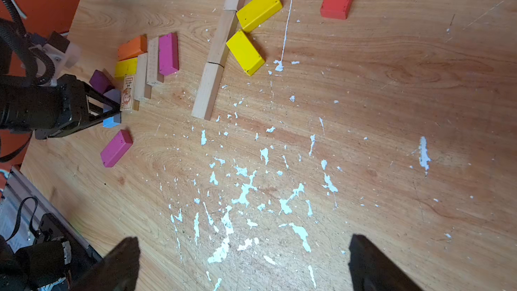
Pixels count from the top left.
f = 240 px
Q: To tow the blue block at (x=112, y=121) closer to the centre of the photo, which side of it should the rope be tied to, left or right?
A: right
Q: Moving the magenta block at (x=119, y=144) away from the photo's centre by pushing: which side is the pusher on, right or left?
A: right
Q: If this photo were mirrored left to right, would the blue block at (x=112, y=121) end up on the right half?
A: yes
